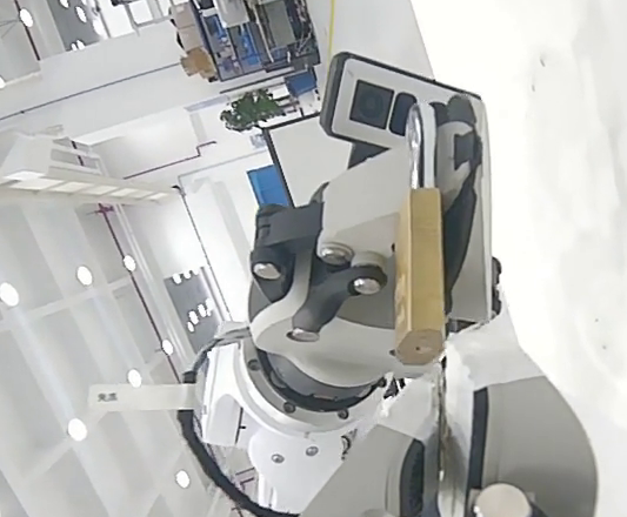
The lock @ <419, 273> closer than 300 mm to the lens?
Yes.
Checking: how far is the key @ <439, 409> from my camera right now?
110 mm.
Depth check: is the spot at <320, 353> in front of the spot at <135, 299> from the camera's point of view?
Yes.
